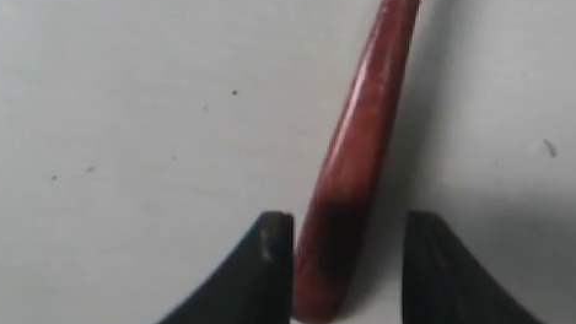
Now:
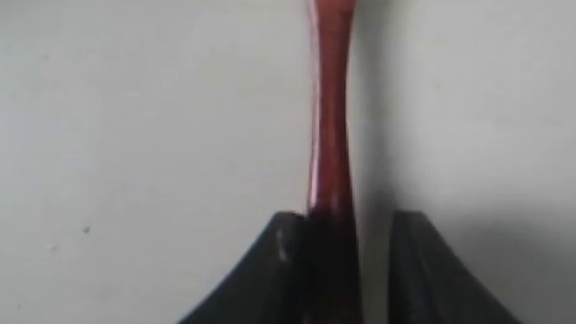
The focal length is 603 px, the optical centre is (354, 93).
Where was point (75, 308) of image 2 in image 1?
[218, 169]
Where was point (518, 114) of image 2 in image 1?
out of view
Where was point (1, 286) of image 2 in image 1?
[149, 146]
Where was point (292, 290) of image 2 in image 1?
on the gripper
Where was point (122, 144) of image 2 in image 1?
[259, 17]
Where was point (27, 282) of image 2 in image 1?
[173, 144]
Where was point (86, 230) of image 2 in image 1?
[226, 98]
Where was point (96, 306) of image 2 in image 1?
[237, 168]
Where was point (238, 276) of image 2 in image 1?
on the gripper
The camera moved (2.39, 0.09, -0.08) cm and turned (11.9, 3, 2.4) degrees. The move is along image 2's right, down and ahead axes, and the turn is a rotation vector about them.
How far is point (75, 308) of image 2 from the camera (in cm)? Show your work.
Match in image 1: (218, 169)
Lens distortion: small
Corrected for the turn = (218, 169) rotated by (-11.9, -3, -2.4) degrees = (183, 310)
Disparity in x = 183 - 75 = 108 px
Pixels from centre = 183 - 354 = -171 px
Depth = (focal length × move right - pixels from centre × move ahead) / disparity = (603 × 2.39 - (-171) × (-0.08)) / 108 = (1441.17 - 13.68) / 108 = 1427.49 / 108 = 13.2 cm
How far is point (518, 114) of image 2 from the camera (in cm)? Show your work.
Match in image 1: out of view, so can't triangulate
Depth ≈ 14.5 cm
